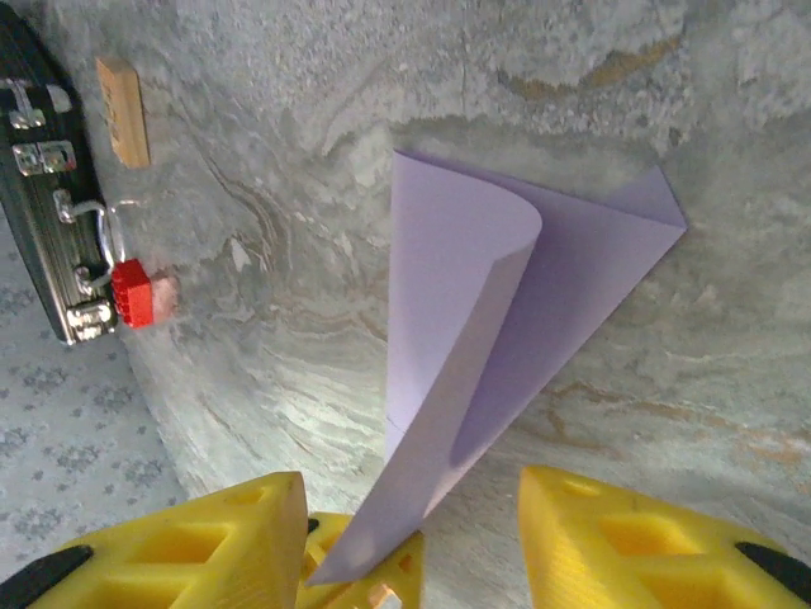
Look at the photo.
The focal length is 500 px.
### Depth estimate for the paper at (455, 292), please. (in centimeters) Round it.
About 15 cm.

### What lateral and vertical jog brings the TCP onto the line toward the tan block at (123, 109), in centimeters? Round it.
Left: 17 cm, up: 5 cm.

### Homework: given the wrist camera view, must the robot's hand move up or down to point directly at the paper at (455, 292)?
Up.

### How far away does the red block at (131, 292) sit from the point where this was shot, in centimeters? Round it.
About 43 cm.

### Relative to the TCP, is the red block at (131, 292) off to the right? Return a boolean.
False

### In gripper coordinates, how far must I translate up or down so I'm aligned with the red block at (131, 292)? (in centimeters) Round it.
Down: 10 cm.

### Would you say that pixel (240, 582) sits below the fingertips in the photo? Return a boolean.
True.

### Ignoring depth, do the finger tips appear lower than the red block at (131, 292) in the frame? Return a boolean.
True.

